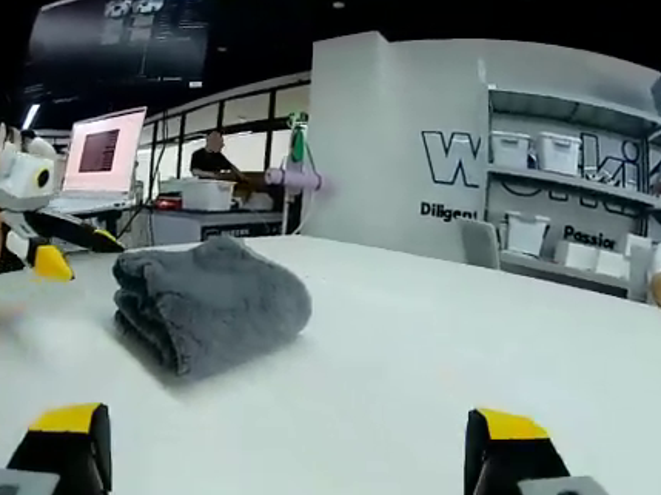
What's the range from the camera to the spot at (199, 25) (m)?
about 0.634 m
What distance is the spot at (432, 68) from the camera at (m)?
about 2.539 m
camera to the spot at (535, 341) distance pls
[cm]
about 41.0 cm
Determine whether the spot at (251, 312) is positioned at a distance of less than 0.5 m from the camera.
yes
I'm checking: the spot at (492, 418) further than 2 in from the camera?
yes
